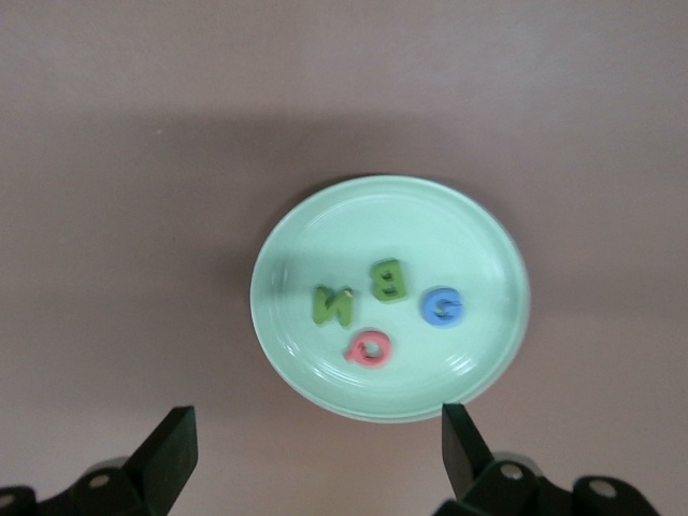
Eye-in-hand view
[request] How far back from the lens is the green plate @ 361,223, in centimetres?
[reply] 30.0 cm.
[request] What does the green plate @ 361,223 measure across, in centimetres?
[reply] 19.8 cm.
